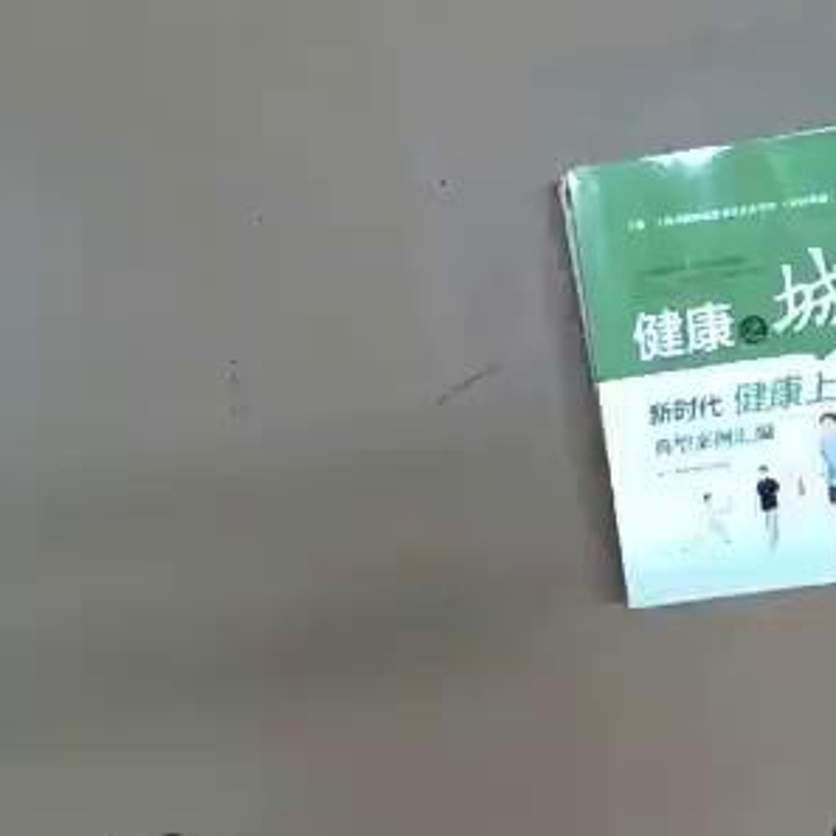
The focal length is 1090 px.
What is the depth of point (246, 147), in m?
0.603
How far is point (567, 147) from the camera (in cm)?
60.5
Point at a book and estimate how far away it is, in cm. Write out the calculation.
Pixel: (741, 268)
Edge pixels: (728, 147), (785, 588)
Size in the image = sqrt((785 - 728)^2 + (588 - 147)^2) = 445 px
Actual size: about 23.9 cm
Depth = focal length * actual size / size in the image = 1090 * 23.9 / 445 = 58.5 cm
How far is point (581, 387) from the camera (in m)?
0.624
